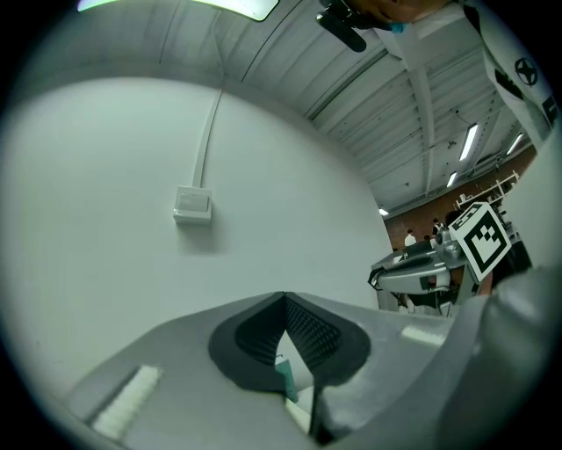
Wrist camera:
The point at (347, 235) lies at roughly 73 cm from the camera.
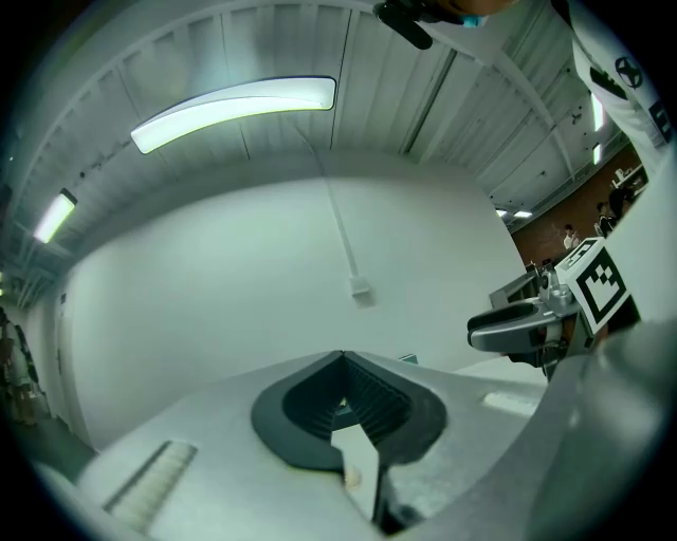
The point at (220, 337) lies at roughly 63 cm from the camera.
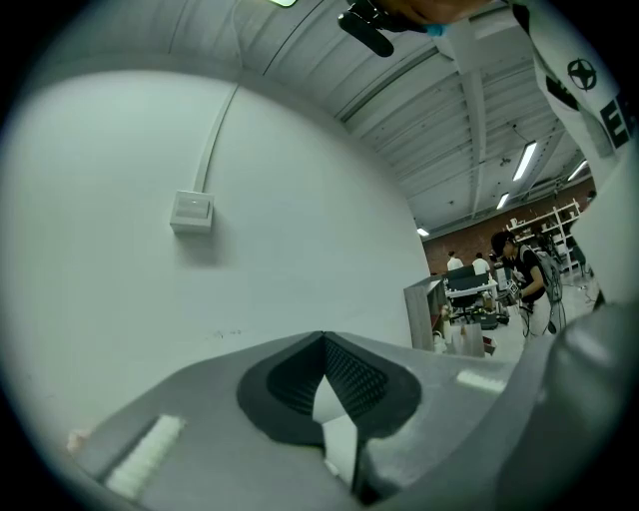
The point at (388, 325) lies at roughly 66 cm from the camera.
